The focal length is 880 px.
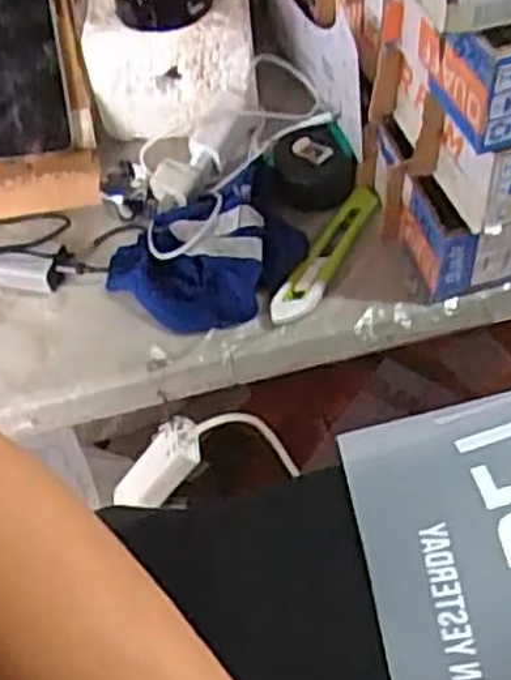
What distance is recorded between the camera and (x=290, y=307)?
687mm

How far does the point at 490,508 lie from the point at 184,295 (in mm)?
345

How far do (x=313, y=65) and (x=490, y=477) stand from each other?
46.9 cm

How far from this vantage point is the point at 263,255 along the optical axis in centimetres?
69.3

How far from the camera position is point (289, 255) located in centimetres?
71.2

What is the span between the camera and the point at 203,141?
0.729 meters

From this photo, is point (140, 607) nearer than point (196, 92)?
Yes

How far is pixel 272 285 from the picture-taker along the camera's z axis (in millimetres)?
714

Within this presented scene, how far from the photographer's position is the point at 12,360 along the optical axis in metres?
0.718

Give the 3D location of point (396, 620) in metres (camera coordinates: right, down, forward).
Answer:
(0.066, 0.131, 0.405)

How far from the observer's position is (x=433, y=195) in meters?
0.672

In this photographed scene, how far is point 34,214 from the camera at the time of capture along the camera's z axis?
2.576ft

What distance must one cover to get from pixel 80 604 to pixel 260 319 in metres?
0.402

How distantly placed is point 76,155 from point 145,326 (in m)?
0.181

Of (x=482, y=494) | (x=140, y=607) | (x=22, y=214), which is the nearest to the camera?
(x=140, y=607)

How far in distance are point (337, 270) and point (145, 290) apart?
0.156m

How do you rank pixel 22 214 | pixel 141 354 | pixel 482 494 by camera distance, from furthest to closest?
pixel 22 214 > pixel 141 354 > pixel 482 494

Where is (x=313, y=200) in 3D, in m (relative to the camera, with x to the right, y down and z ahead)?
(0.050, -0.121, 0.764)

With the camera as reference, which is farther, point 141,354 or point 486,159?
point 141,354

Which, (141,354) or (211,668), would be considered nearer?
(211,668)

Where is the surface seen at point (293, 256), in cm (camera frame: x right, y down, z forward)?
(3.1, -6.8, 71.5)

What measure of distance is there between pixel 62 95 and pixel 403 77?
0.303m

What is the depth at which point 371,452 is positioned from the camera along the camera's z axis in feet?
1.576
